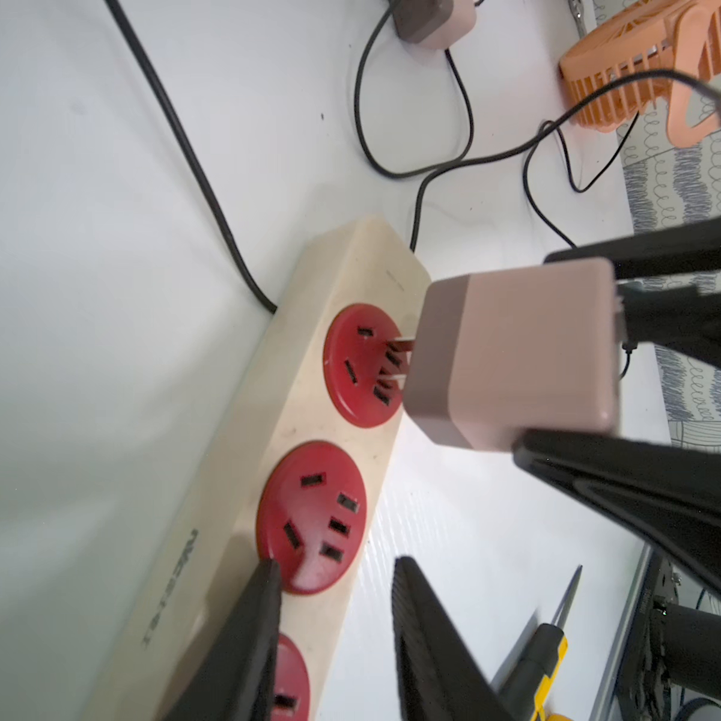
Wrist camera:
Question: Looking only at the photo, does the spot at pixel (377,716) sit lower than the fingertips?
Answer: Yes

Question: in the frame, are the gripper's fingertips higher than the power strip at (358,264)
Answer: No

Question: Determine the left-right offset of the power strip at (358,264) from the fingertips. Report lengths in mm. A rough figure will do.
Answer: Right by 6 mm

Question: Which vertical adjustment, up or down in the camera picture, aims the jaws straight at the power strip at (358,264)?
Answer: Up

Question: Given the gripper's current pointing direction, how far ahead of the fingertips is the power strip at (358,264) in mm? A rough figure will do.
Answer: Around 62 mm

